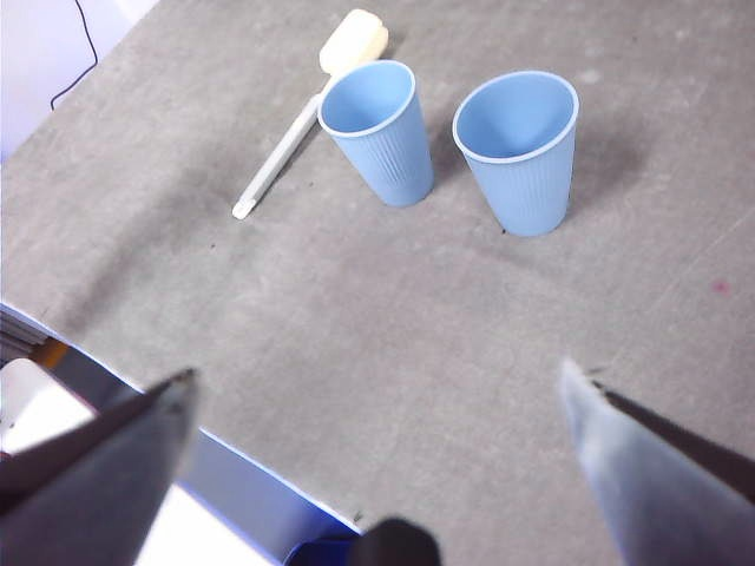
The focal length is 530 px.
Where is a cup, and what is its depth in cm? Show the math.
Location: (514, 124)
Opposite edges: (503, 227), (520, 72)
Size in pixels = sqrt((520 - 503)^2 + (227 - 72)^2) = 156 px
Actual size ≈ 11.6 cm
Depth = focal length * actual size / size in pixels = 530 * 11.6 / 156 = 39.4 cm
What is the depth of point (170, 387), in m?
0.11
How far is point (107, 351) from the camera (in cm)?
53.3
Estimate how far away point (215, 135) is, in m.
0.66
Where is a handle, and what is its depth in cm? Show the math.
Location: (295, 135)
Opposite edges: (236, 217), (320, 98)
Size in pixels = sqrt((320 - 236)^2 + (217 - 98)^2) = 146 px
Actual size ≈ 16.7 cm
Depth = focal length * actual size / size in pixels = 530 * 16.7 / 146 = 60.6 cm
